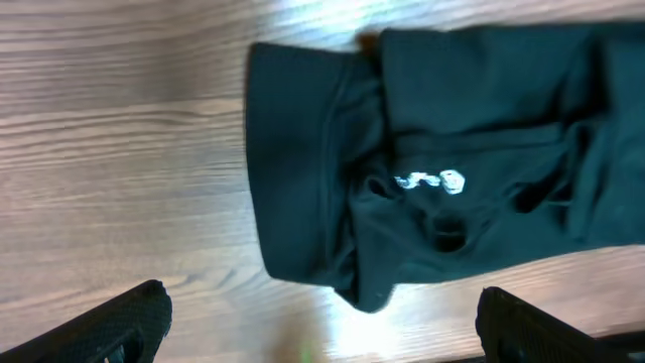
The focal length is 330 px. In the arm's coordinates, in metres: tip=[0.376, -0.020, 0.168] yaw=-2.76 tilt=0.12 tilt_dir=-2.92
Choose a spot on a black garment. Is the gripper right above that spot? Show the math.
Black garment: at (507, 105)
Going straight down, the gripper lands at: (295, 124)
Error right in the image ≈ 0.158 m
Error up in the image ≈ 0.014 m
Image right, in the arm's axes = (cos(yaw), sin(yaw)) = (cos(-2.76), sin(-2.76)) = (-0.928, -0.372)
Image up, in the arm's axes = (-sin(yaw), cos(yaw)) = (0.372, -0.928)
Move = error right × image right + error up × image up = 0.158 × (-0.928, -0.372) + 0.014 × (0.372, -0.928) = (-0.141, -0.072) m
New position = tip + move = (0.376, -0.020) + (-0.141, -0.072) = (0.235, -0.092) m
Distance to move = √((-0.141)² + (-0.072)²) = 0.158 m
Lined up (within 0.02 m)? 0.158 ≥ 0.02, so no
